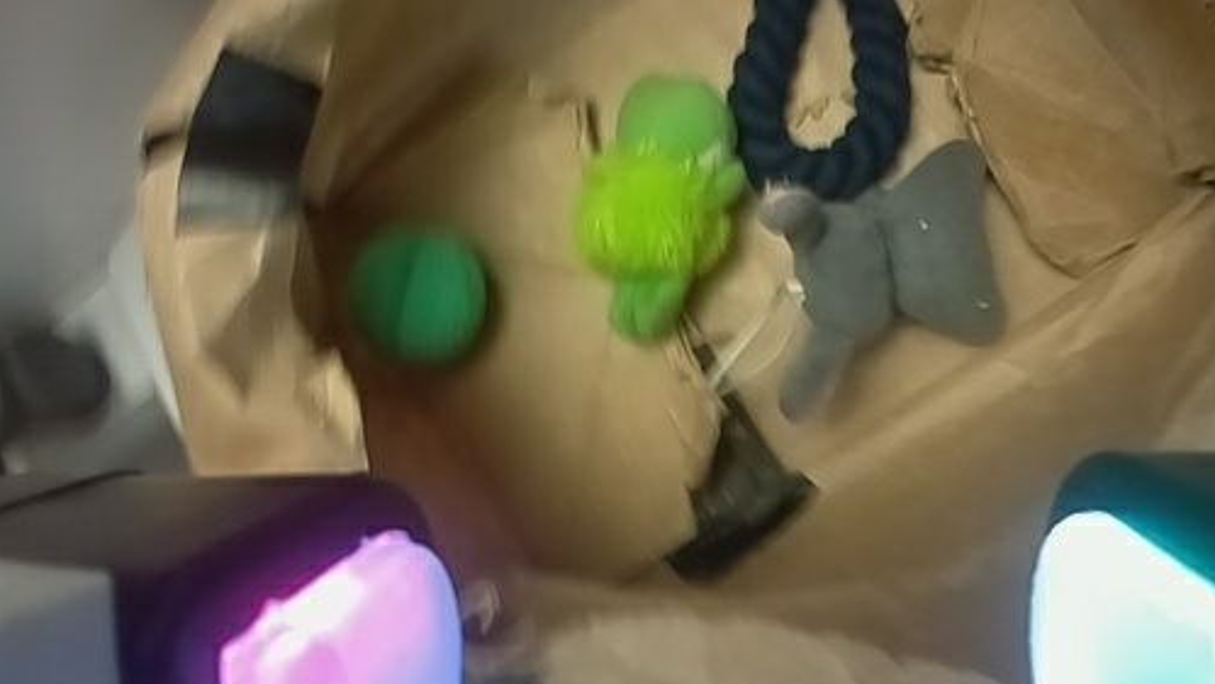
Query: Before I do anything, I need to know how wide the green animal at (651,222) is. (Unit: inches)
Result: About 1.8 inches, judging by the image.
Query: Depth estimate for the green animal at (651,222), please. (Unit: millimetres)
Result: Approximately 228 millimetres.
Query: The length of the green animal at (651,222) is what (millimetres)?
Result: That's around 78 millimetres.
